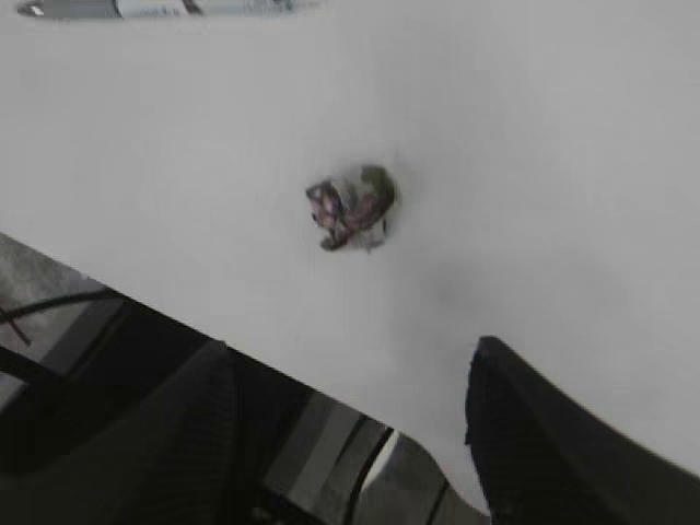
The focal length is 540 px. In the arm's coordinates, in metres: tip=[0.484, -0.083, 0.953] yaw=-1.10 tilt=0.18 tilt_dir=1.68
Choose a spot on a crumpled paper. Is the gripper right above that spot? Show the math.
Crumpled paper: pixel (352, 209)
Going straight down, the gripper lands at: (392, 182)
Gap right in the image: about -0.018 m
Gap up in the image: about -0.010 m
Image right, in the arm's axes = (cos(yaw), sin(yaw)) = (cos(-1.10), sin(-1.10)) = (0.454, -0.891)
Image up, in the arm's axes = (-sin(yaw), cos(yaw)) = (0.891, 0.454)
Move = gap right * image right + gap up * image up = -0.018 * (0.454, -0.891) + (-0.010) * (0.891, 0.454) = (-0.017, 0.011) m
Goal = tip + move = (0.484, -0.083) + (-0.017, 0.011) = (0.467, -0.072) m
Distance to move = sqrt((-0.017)^2 + 0.011^2) = 0.02025 m
Lined up (within 0.02 m)? 0.02025 >= 0.02, so no
